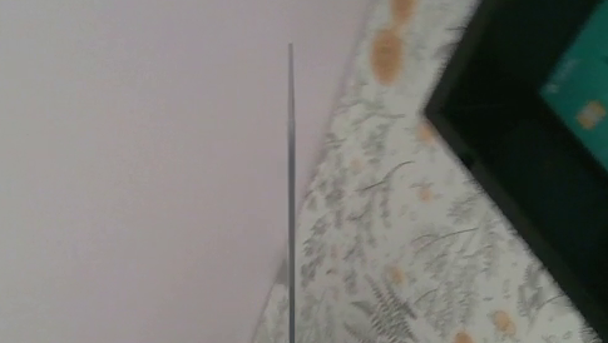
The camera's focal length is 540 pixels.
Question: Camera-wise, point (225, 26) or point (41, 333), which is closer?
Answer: Point (225, 26), I think.

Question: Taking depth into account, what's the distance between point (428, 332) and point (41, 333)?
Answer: They're about 394 mm apart.

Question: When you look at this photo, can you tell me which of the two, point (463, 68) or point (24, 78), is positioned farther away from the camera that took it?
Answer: I'd go with point (24, 78).

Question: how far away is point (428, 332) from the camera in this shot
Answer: About 382 mm.

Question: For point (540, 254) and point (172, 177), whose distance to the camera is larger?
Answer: That would be point (172, 177).

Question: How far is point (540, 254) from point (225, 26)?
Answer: roughly 257 mm

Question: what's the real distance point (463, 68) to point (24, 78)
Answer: approx 262 mm

